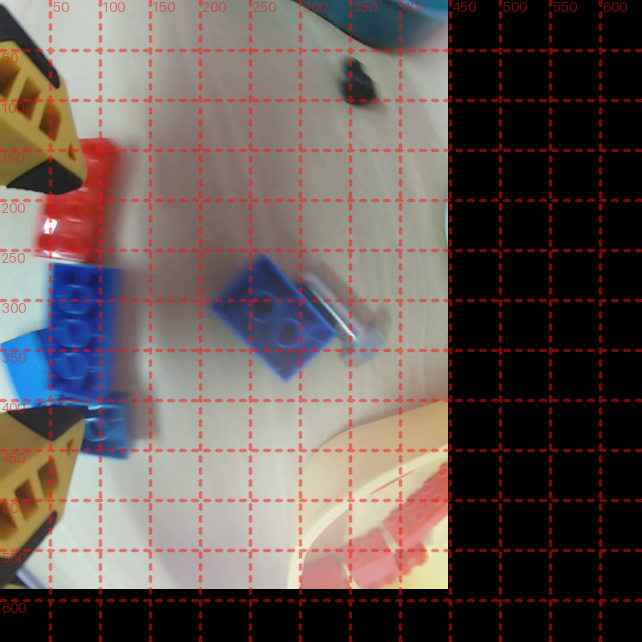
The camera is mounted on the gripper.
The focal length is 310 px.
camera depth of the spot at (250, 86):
14.4 cm
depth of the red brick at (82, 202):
13.2 cm
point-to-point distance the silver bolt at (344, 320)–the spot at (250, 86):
13.7 cm
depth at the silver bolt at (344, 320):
13.2 cm
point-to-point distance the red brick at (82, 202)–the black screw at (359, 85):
15.9 cm
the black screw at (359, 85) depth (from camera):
12.4 cm
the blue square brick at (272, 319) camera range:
12.9 cm
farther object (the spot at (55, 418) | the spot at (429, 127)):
The spot at (429, 127)
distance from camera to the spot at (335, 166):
14.5 cm
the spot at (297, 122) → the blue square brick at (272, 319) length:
10.7 cm
